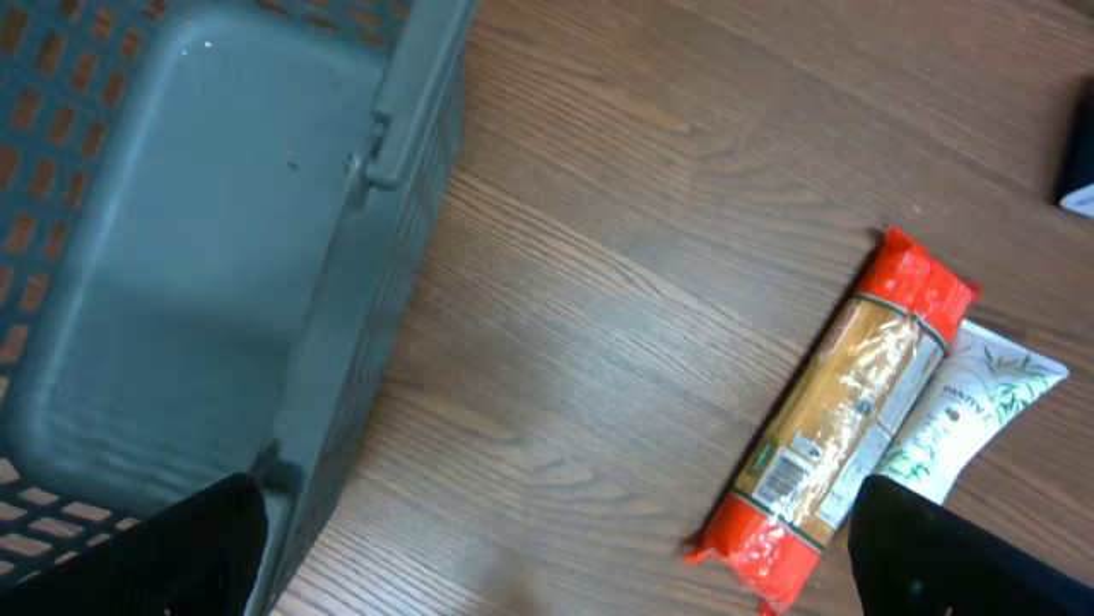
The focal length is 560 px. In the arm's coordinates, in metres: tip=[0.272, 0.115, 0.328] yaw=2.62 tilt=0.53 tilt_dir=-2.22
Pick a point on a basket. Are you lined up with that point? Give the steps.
Basket: pixel (229, 130)
Spot straight below the gripper: (514, 382)
Offset right in the image ≈ -0.216 m
Offset up in the image ≈ 0.186 m
Image right, in the arm's axes = (cos(yaw), sin(yaw)) = (cos(2.62), sin(2.62)) = (-0.867, 0.498)
Image up, in the arm's axes = (-sin(yaw), cos(yaw)) = (-0.498, -0.867)
Move = offset right × image right + offset up × image up = -0.216 × (-0.867, 0.498) + 0.186 × (-0.498, -0.867) = (0.095, -0.269) m
Goal = tip + move = (0.272, 0.115) + (0.095, -0.269) = (0.367, -0.154) m
Length of the move = √(0.095² + (-0.269)²) = 0.285 m
Lined up (within 0.02 m)? 0.285 ≥ 0.02, so no
